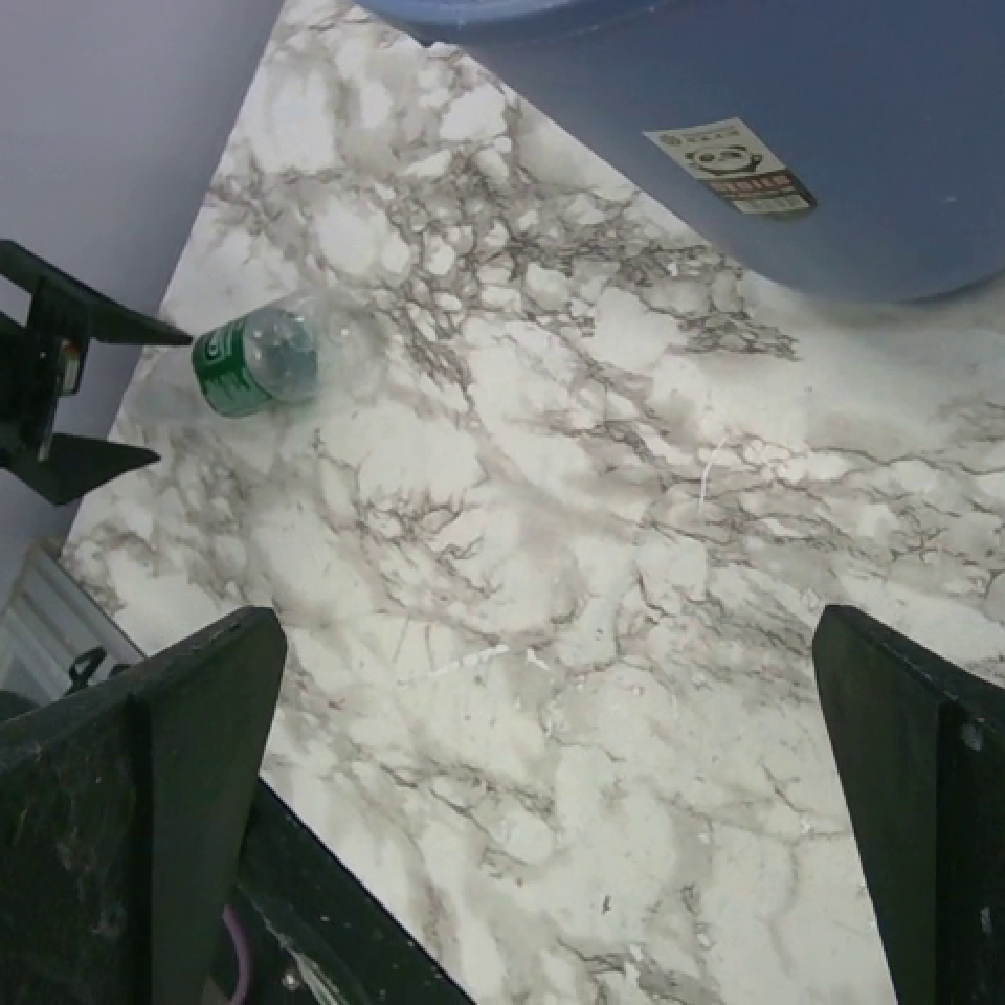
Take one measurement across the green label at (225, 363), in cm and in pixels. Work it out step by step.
True size: about 5.7 cm
Edges: (214, 331), (244, 413)
Size in pixels = sqrt((244 - 214)^2 + (413 - 331)^2) = 87 px
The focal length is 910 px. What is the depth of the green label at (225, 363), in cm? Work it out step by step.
Depth = focal length * true size / size in pixels = 910 * 5.7 / 87 = 59.6 cm
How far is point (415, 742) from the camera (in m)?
0.533
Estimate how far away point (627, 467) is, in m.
0.484
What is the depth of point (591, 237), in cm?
52.1
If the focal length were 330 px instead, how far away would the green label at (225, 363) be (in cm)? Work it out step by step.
Depth = focal length * true size / size in pixels = 330 * 5.7 / 87 = 21.6 cm
